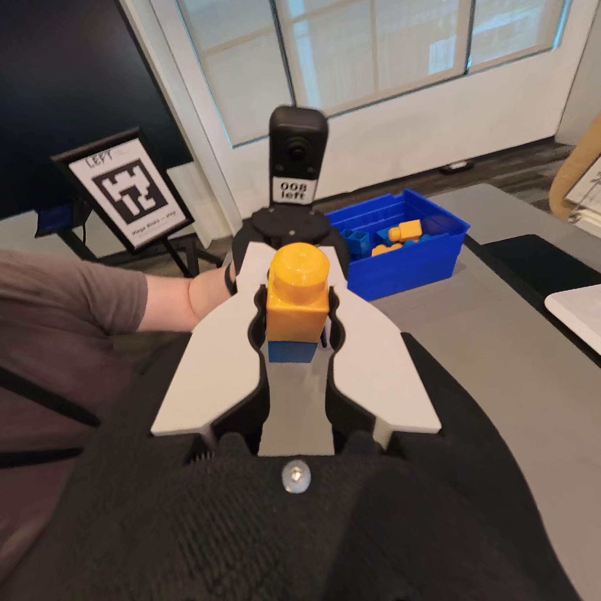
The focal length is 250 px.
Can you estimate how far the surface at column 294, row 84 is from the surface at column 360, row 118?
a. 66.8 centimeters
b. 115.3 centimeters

a. 66.8 centimeters

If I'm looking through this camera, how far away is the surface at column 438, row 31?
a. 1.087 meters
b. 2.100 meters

b. 2.100 meters

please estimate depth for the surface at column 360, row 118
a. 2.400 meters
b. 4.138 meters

a. 2.400 meters

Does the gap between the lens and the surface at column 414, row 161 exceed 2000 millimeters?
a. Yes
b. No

a. Yes

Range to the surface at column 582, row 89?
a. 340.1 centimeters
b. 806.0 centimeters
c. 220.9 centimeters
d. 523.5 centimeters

c. 220.9 centimeters

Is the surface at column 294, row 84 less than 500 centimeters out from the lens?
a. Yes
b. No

a. Yes

